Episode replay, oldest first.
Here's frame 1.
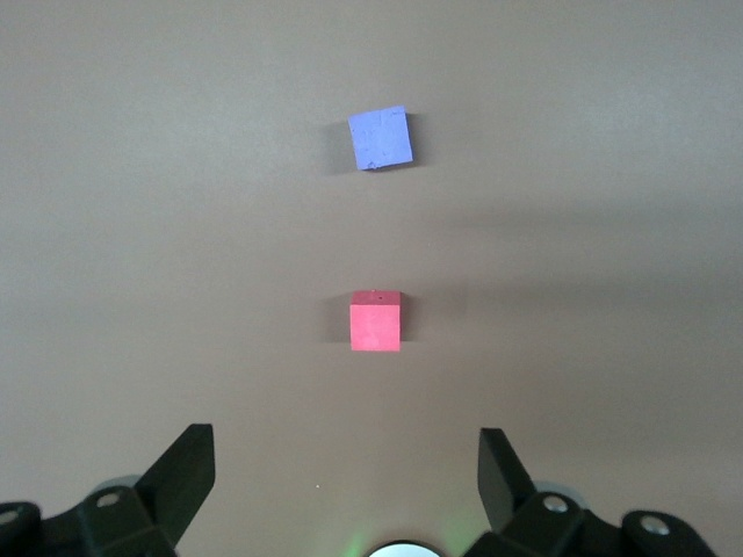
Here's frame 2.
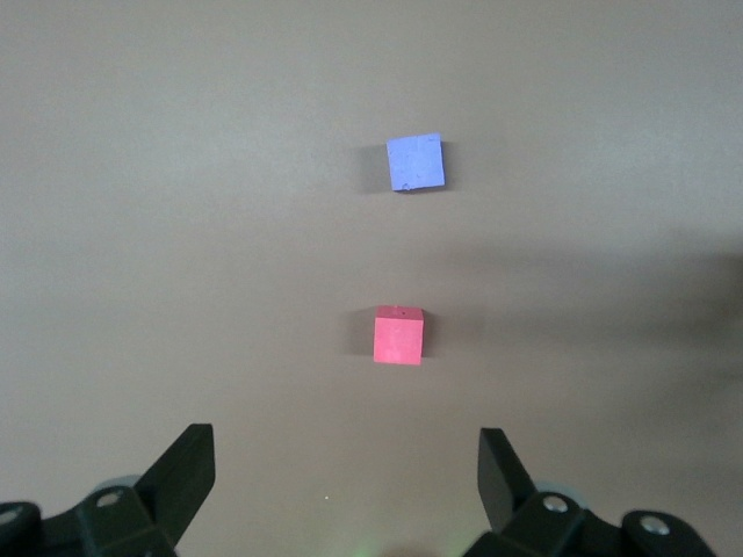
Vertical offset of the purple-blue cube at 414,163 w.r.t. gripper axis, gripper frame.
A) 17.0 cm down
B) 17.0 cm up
B
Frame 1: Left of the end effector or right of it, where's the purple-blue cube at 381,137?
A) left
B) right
B
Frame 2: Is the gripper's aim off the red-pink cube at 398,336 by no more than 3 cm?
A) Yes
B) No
B
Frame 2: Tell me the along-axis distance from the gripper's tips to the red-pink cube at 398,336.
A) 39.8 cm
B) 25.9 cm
A
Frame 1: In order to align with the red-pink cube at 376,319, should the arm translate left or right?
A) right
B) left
A
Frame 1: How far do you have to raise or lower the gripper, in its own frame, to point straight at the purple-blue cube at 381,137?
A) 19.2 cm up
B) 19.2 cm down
A
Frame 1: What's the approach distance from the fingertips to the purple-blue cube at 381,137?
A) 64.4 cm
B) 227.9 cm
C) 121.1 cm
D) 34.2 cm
D
